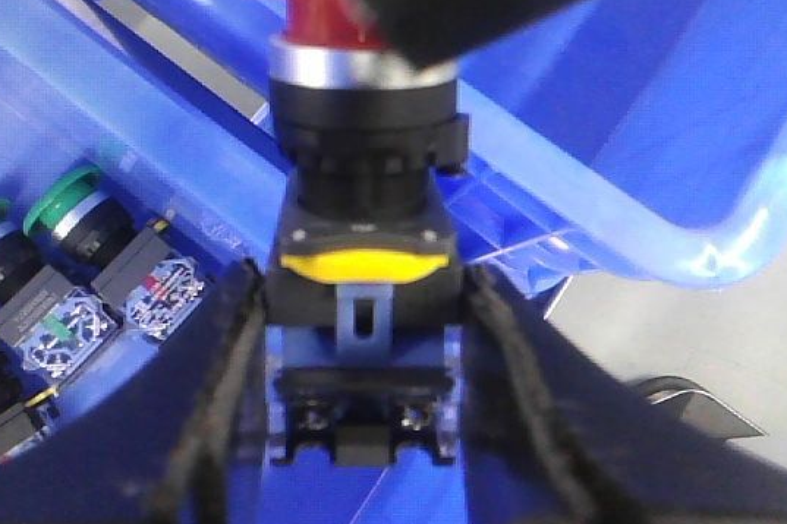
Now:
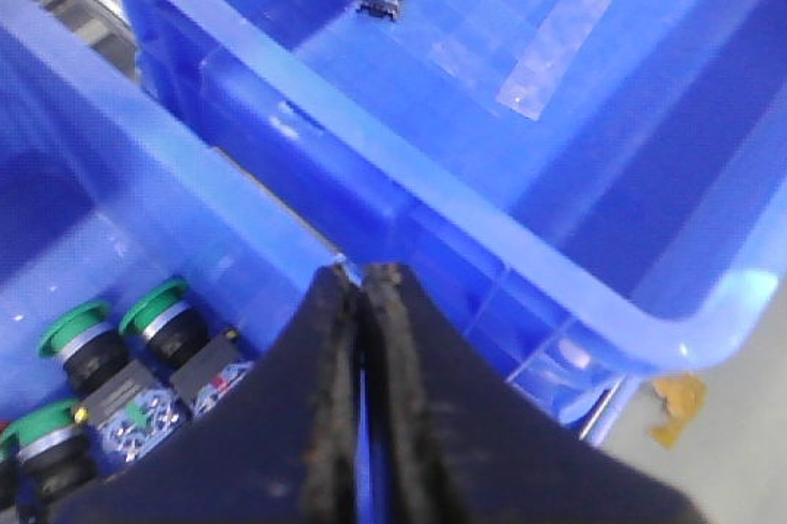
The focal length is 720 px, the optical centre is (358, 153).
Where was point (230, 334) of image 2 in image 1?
[159, 226]
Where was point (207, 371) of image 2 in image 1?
[136, 271]
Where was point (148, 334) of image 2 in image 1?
[60, 233]
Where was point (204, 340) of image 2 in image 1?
[129, 234]
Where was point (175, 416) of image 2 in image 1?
[104, 323]
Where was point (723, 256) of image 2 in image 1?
[750, 129]
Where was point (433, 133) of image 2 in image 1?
out of view
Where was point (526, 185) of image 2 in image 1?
hidden
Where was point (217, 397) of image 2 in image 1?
[151, 300]
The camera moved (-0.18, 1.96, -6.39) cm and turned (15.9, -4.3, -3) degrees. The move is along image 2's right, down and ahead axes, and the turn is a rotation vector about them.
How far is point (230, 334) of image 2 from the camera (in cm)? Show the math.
In image 1: (159, 226)
Lens distortion: small
With the camera's turn undone = (159, 226) rotated by (-15.9, 4.3, 3) degrees = (196, 426)
Disparity in y = 426 − 334 = 92 px
Pixels from centre = 426 − 153 = 273 px
Depth = (focal length × move down − pixels from centre × move ahead) / disparity = (720 × 1.96 − 273 × (-6.39)) / 92 = (1411.2 − (-1744.47)) / 92 = 3155.67 / 92 = 34.3 cm
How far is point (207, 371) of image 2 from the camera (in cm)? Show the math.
In image 1: (136, 271)
Lens distortion: small
With the camera's turn undone = (136, 271) rotated by (-15.9, 4.3, 3) degrees = (166, 475)
Disparity in y = 475 − 371 = 104 px
Pixels from centre = 475 − 153 = 322 px
Depth = (focal length × move down − pixels from centre × move ahead) / disparity = (720 × 1.96 − 322 × (-6.39)) / 104 = (1411.2 − (-2057.58)) / 104 = 3468.78 / 104 = 33.4 cm
